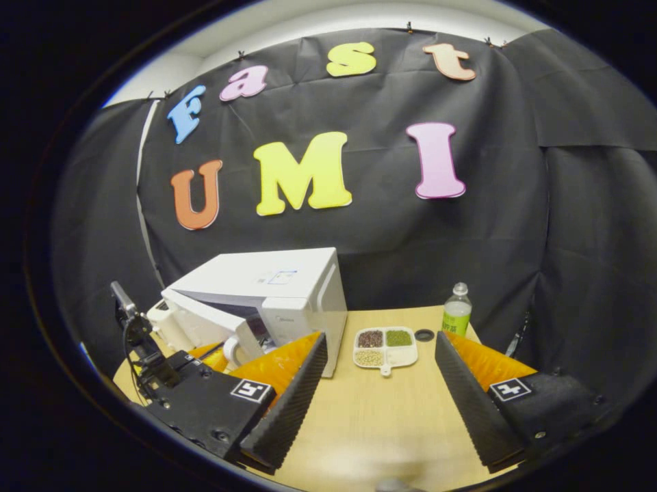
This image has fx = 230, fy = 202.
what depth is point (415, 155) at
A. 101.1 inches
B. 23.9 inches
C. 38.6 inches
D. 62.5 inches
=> B
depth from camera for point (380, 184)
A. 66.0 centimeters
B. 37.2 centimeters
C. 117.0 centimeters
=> A
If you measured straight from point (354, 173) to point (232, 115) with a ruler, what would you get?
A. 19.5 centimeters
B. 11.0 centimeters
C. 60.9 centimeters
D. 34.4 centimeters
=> C
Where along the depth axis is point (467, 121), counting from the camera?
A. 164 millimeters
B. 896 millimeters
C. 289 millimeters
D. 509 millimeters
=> D
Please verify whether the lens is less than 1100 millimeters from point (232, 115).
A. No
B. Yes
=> B
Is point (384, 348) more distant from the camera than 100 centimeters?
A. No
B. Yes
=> A
